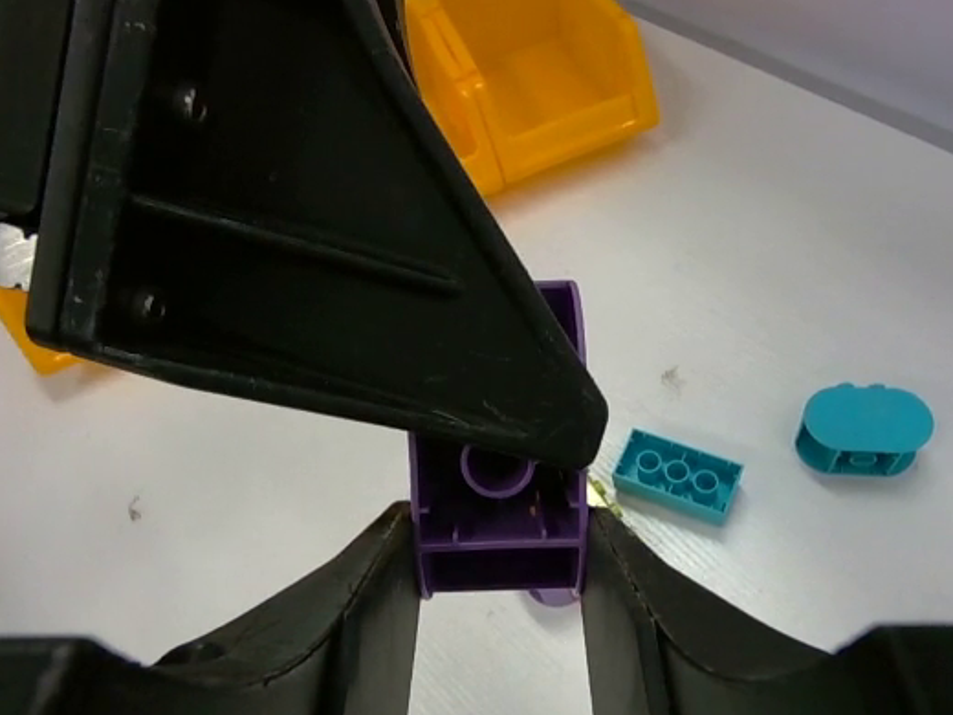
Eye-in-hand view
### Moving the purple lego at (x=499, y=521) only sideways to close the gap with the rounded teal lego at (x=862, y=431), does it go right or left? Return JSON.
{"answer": "right"}

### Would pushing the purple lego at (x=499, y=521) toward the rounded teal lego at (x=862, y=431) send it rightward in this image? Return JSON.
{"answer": "yes"}

